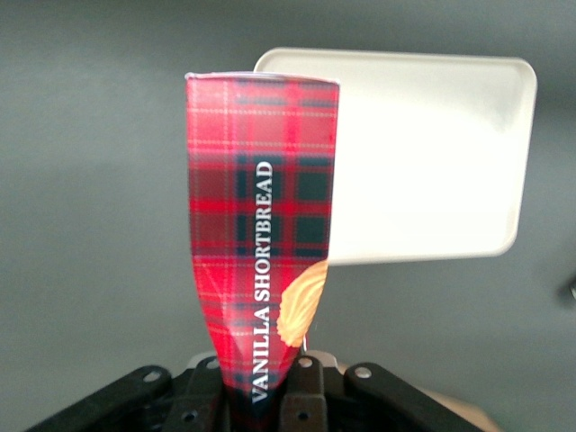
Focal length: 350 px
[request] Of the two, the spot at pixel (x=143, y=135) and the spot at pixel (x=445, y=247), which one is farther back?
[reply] the spot at pixel (x=445, y=247)
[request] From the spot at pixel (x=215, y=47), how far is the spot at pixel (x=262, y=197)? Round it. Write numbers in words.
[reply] fifteen inches
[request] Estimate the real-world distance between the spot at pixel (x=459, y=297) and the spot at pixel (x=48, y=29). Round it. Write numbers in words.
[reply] twenty-five inches
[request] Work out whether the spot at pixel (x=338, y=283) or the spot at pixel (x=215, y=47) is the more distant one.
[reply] the spot at pixel (x=338, y=283)
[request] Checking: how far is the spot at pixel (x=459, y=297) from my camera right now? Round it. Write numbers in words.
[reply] twenty-one inches
